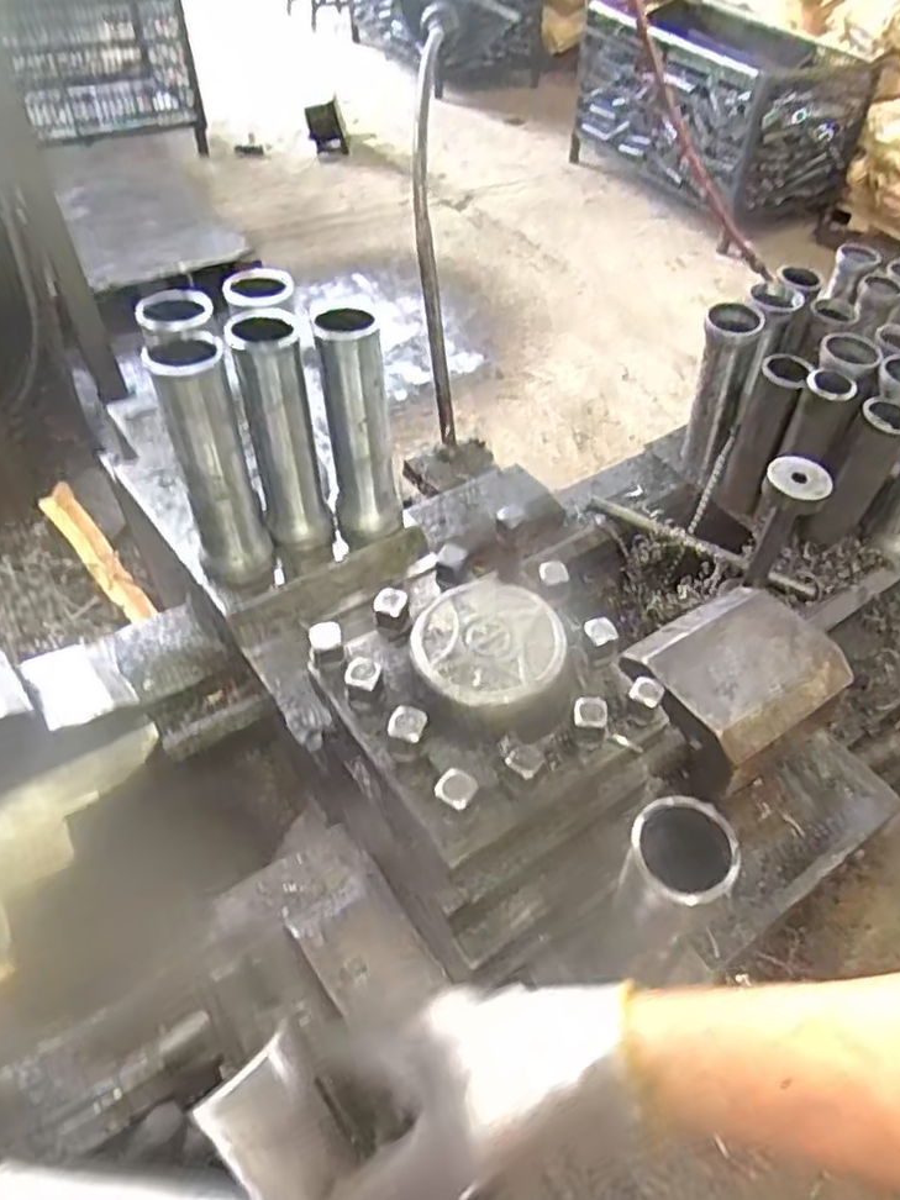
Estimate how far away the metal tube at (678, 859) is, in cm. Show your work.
Endpoints: (672, 795), (672, 939)
Actual size ≈ 6.9 cm
Size in pixels = 939 - 795 = 144 px
Focal length ≈ 800 px
Distance from the camera = focal length × actual size / size in pixels = 800 × 6.9 / 144 = 38.3 cm
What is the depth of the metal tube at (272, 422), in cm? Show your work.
Endpoints: (256, 310), (312, 557)
Actual size ≈ 20.1 cm
Size in pixels = √((312 - 256)² + (557 - 310)²) = 253 px
Distance from the camera = focal length × actual size / size in pixels = 800 × 20.1 / 253 = 63.6 cm
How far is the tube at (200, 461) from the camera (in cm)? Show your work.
Endpoints: (176, 338), (251, 587)
Actual size ≈ 19.8 cm
Size in pixels = √((251 - 176)² + (587 - 338)²) = 260 px
Distance from the camera = focal length × actual size / size in pixels = 800 × 19.8 / 260 = 60.9 cm
